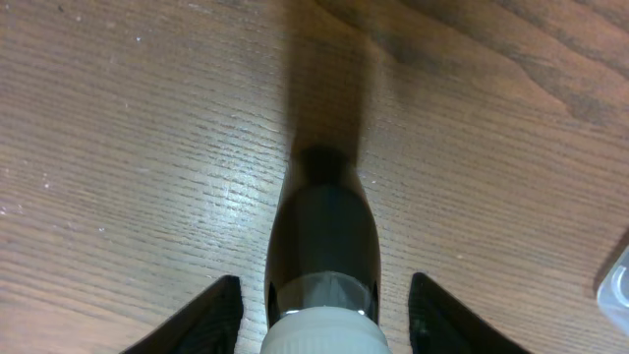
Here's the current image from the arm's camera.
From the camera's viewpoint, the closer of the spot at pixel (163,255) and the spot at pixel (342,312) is the spot at pixel (342,312).
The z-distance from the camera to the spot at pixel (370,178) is 15.7 centimetres.
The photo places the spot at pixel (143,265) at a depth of 17.3 centimetres.
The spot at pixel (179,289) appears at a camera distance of 17.9 centimetres.
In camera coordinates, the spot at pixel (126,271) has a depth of 17.4 centimetres.
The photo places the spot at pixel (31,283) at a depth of 17.6 centimetres.
